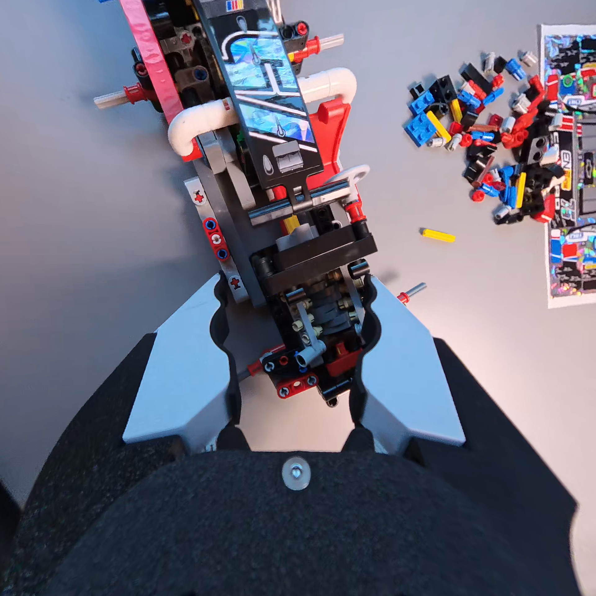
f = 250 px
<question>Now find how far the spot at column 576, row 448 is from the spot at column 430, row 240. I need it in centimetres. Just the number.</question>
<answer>21.3</answer>
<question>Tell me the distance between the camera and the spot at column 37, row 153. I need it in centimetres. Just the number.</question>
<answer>13.3</answer>
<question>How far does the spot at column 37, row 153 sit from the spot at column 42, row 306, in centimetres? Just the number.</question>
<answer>8.2</answer>
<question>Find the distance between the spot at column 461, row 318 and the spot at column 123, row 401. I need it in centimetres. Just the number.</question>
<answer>20.1</answer>
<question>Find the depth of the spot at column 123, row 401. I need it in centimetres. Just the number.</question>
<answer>6.7</answer>
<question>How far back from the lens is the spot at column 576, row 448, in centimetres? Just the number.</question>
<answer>20.4</answer>
